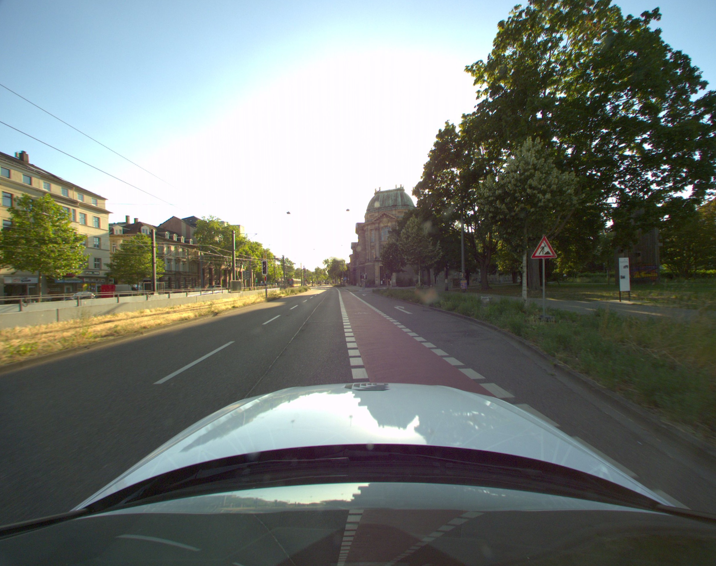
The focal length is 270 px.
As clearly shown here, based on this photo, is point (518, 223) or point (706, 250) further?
point (706, 250)

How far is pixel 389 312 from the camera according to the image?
13.7 meters

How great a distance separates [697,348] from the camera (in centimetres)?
404

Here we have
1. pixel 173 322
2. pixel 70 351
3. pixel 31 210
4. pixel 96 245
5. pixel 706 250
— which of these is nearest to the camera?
pixel 70 351

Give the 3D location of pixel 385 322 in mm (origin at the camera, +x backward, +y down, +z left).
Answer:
(-10061, 1527, -844)

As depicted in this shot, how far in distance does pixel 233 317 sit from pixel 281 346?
6.76m

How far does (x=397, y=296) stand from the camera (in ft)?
79.6

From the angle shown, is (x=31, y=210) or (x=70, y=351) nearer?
(x=70, y=351)

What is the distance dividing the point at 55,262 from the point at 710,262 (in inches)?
3045

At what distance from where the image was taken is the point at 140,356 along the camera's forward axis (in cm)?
560

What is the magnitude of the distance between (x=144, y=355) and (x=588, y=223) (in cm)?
2989

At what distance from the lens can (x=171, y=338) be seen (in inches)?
289

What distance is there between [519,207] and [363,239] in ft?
232

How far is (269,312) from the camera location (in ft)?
46.2

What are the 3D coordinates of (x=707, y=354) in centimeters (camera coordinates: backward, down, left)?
(-383, 104, -493)

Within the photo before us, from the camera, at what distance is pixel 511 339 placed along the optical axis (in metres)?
7.05

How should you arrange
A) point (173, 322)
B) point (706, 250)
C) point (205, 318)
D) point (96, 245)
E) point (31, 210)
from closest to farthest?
point (173, 322)
point (205, 318)
point (31, 210)
point (706, 250)
point (96, 245)

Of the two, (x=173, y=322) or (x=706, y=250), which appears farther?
(x=706, y=250)

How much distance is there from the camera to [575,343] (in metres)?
5.23

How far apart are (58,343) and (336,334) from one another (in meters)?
6.51

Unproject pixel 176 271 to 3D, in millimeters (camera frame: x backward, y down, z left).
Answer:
(-68578, -2479, 47884)

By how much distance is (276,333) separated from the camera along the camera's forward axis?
26.6ft

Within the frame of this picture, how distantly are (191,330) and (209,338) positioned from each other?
6.28ft
